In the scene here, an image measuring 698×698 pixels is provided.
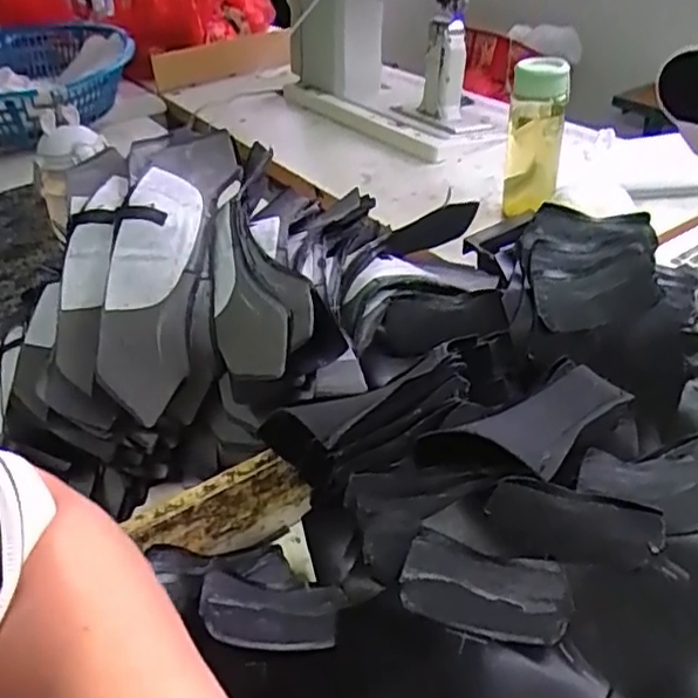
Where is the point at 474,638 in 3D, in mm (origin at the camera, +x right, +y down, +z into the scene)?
(90, 207, 486)

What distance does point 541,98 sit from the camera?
96.8 cm

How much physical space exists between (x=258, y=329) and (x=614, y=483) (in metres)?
0.30

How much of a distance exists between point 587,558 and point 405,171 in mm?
881

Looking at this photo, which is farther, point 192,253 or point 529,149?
point 529,149

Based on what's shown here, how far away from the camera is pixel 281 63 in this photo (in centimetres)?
191.4

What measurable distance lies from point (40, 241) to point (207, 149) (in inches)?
21.03

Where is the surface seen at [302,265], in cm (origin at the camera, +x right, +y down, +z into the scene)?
(-4.5, -8.1, 65.7)

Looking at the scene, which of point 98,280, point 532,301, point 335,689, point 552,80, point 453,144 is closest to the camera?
point 335,689

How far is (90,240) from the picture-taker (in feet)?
1.88

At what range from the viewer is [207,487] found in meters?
0.54

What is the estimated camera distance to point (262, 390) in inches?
21.65

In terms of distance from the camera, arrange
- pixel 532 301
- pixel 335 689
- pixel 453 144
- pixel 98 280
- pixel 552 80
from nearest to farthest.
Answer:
1. pixel 335 689
2. pixel 98 280
3. pixel 532 301
4. pixel 552 80
5. pixel 453 144

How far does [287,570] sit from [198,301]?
0.24 meters

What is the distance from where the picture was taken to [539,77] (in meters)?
0.95

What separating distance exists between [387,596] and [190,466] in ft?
0.79

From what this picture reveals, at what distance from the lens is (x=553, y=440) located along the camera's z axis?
49.8 centimetres

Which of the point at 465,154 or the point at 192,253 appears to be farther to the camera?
the point at 465,154

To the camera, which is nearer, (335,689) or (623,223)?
(335,689)

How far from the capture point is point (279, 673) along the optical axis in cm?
47.0

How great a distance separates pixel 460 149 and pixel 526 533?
0.97 meters

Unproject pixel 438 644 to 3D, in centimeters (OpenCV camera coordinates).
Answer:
(6.4, 21.1, 48.6)

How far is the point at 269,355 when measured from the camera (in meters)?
0.55
